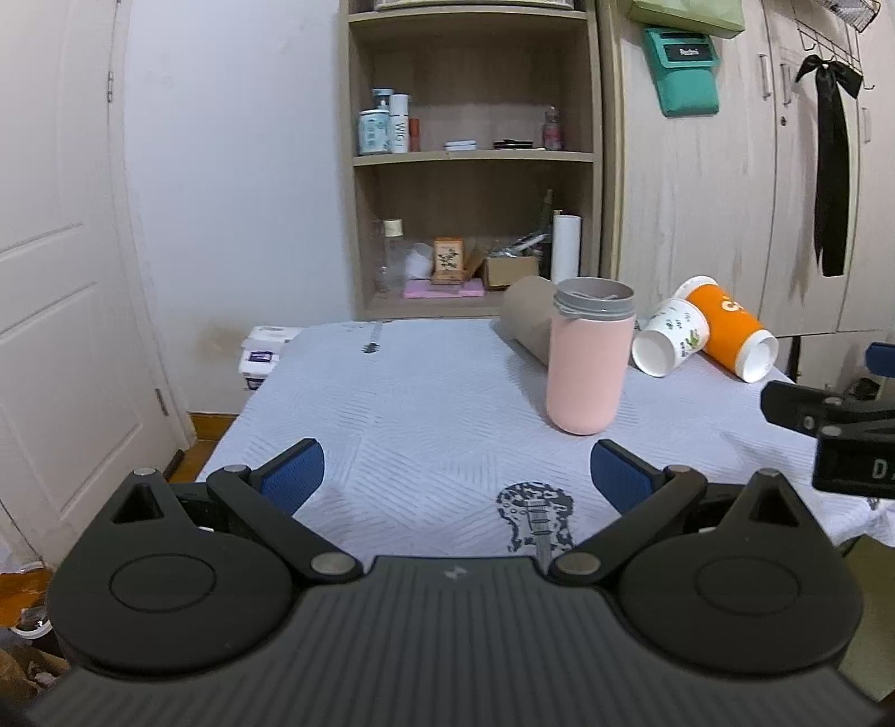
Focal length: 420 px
Question: If the pink cup at column 592, row 331 is going to bump into the orange cup at column 741, row 344 by moving sideways, it has to move which way in the picture, right or left?
Options: left | right
Answer: right

Question: Assuming grippers parked at each side edge of the image and the closer one picks things up, will the right gripper pick up the orange cup at column 741, row 344?
Options: no | yes
Answer: yes

Question: Would a gripper entering from the right border of the photo reach the white floral cup at column 676, row 331 sooner than one entering from the left border?
Options: no | yes
Answer: yes

